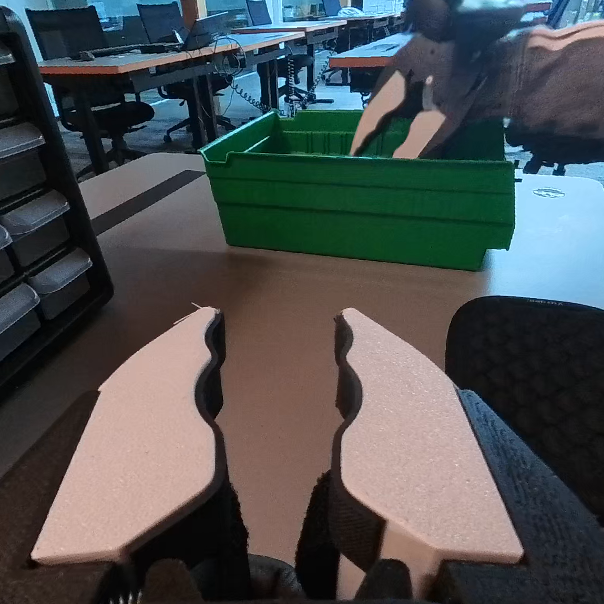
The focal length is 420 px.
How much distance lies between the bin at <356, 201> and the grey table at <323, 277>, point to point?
~0.075 m
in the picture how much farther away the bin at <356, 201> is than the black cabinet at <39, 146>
~0.097 m
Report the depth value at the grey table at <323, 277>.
~0.415 m
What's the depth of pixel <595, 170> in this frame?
~2.831 m
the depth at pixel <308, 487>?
~0.220 m
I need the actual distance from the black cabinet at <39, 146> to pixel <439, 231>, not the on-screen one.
~0.328 m
